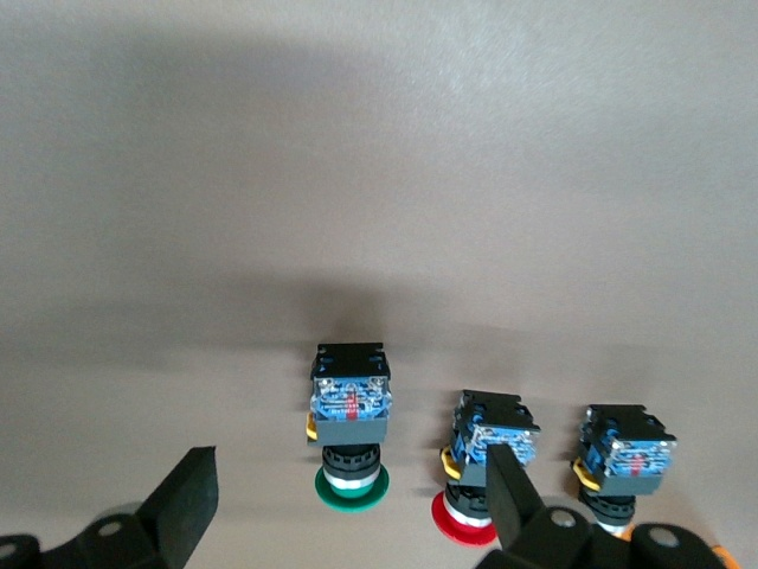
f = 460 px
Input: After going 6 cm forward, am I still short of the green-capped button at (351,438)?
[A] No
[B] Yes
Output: A
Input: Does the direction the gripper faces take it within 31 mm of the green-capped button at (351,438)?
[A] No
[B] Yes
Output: B
